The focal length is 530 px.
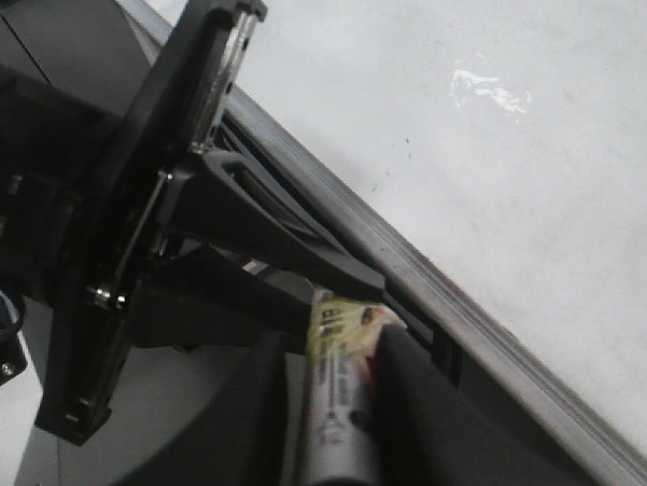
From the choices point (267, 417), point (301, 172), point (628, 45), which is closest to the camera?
point (267, 417)

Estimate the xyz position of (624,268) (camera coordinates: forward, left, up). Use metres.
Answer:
(0.196, -0.112, -0.010)

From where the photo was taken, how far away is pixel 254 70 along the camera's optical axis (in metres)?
0.36

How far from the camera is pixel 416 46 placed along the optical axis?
0.852ft

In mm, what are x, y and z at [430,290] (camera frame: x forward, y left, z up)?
(255, -52, -23)

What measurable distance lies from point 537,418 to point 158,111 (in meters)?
0.18

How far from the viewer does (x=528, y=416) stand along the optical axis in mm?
220

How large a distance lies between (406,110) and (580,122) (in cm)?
8.7

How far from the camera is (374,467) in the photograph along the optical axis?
8.4 cm

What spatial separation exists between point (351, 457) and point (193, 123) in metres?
0.12

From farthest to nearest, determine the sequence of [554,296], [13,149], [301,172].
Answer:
[301,172] > [554,296] > [13,149]

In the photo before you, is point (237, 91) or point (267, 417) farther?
point (237, 91)

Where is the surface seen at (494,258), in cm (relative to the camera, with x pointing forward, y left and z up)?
(23.4, -7.6, -0.7)

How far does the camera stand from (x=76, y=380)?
172 mm

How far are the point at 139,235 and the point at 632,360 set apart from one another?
0.18 metres

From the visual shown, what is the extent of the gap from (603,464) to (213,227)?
16.8 cm

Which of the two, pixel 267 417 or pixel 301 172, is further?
pixel 301 172

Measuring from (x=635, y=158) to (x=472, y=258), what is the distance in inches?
3.06

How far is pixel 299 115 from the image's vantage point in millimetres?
327

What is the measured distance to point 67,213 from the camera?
0.489 feet

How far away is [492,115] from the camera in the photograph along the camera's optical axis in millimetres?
231

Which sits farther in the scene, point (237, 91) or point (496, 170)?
point (237, 91)

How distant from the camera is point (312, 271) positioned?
15.3 centimetres
